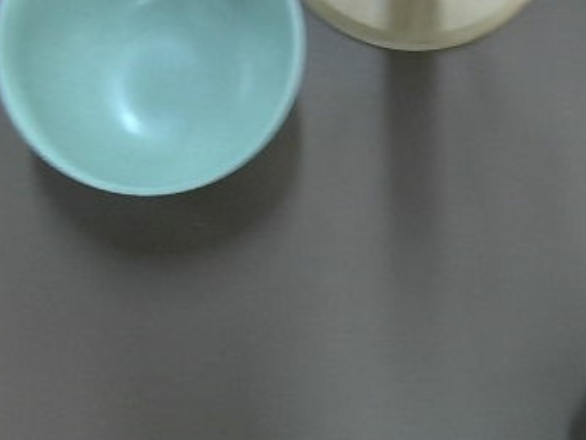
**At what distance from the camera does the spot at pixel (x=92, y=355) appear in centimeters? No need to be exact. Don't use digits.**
thirty-nine centimetres

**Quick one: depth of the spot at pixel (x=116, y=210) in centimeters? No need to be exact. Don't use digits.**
forty centimetres

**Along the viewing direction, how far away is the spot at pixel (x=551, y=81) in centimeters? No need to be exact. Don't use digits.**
thirty-nine centimetres

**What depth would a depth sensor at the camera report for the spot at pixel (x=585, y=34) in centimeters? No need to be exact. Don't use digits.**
thirty-nine centimetres

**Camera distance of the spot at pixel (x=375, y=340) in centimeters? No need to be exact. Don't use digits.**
thirty-eight centimetres

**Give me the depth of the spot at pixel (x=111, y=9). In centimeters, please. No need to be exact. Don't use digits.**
thirty-nine centimetres

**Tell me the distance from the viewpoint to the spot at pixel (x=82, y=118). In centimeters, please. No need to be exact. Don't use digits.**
thirty-eight centimetres

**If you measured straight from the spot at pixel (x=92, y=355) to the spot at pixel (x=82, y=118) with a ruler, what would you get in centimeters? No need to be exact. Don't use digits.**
twelve centimetres

